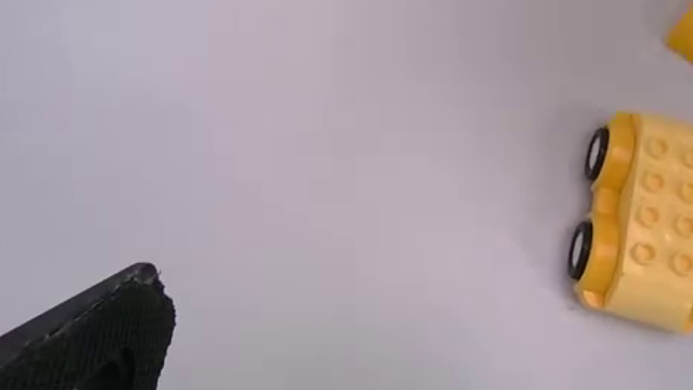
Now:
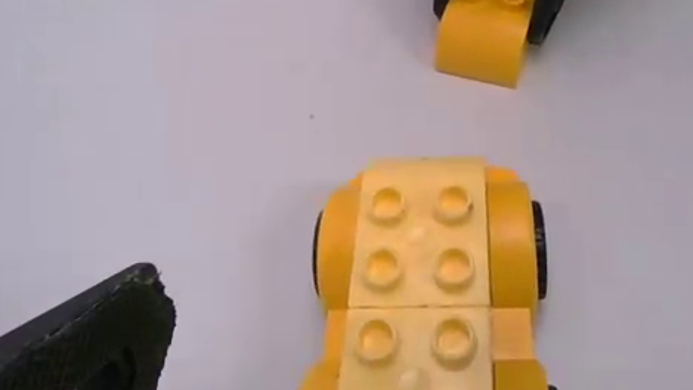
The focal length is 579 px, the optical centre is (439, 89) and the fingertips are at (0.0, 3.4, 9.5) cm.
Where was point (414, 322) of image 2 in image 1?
[668, 213]
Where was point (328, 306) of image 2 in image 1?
[601, 185]
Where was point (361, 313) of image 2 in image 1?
[641, 200]
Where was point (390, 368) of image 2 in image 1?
[655, 231]
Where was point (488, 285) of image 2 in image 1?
out of view
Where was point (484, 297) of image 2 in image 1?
out of view
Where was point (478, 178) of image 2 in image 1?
out of view
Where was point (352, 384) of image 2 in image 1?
[635, 232]
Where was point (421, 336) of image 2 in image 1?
[671, 220]
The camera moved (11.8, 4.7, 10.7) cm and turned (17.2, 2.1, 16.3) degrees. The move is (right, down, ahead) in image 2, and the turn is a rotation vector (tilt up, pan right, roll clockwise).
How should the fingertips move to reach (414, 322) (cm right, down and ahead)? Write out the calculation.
Same point in image 1: (668, 213)
Lens distortion: small
Corrected for the turn = (668, 213) rotated by (-17.2, -2.1, -16.3) degrees = (719, 331)
Shift in x = 719 - 414 = 305 px
Pixels from centre = 719 - 439 = 280 px
Depth = (focal length * move right - pixels from centre * move ahead) / shift = (579 * 11.8 - 280 * 10.7) / 305 = (6832.2 - 2996) / 305 = 3836.2 / 305 = 12.6 cm
Right of the camera = (x - centre x) * depth / focal length = (414 - 439) * 12.6 / 579 = -0.5 cm
Down from the camera = (y - centre y) * depth / focal length = (322 - 89) * 12.6 / 579 = 5.1 cm
Offset = (right, down, depth) - fingertips = (-0.5, 5.1, 12.6) - (0.0, 3.4, 9.5) = (-0.5, 1.7, 3.1) cm
If I closed now, would that point be between the fingertips? no
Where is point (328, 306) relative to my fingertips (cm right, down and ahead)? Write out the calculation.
Same point in image 1: (601, 185)
Lens distortion: small
Corrected for the turn = (601, 185) rotated by (-17.2, -2.1, -16.3) degrees = (639, 321)
Shift in x = 639 - 328 = 311 px
Pixels from centre = 639 - 439 = 200 px
Depth = (focal length * move right - pixels from centre * move ahead) / shift = (579 * 11.8 - 200 * 10.7) / 311 = (6832.2 - 2140) / 311 = 4692.2 / 311 = 15.1 cm
Right of the camera = (x - centre x) * depth / focal length = (328 - 439) * 15.1 / 579 = -2.9 cm
Down from the camera = (y - centre y) * depth / focal length = (306 - 89) * 15.1 / 579 = 5.7 cm
Offset = (right, down, depth) - fingertips = (-2.9, 5.7, 15.1) - (0.0, 3.4, 9.5) = (-2.9, 2.3, 5.6) cm
If I closed now, would that point be between the fingertips? no
